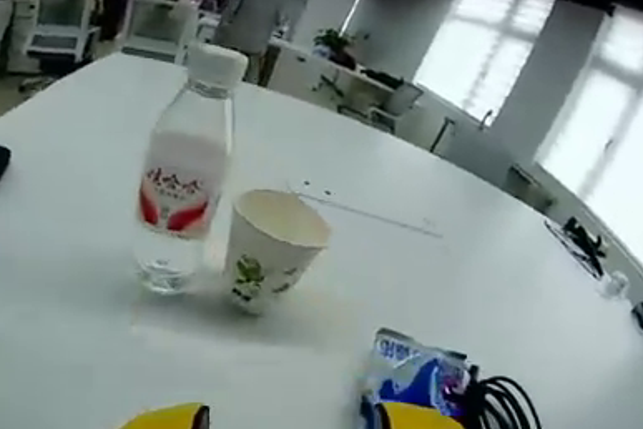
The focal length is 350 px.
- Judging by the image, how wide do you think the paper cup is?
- 0.059 meters
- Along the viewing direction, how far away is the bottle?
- 0.188 meters
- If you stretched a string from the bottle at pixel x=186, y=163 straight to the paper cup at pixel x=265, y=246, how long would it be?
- 0.075 meters
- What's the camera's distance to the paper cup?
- 0.229 meters
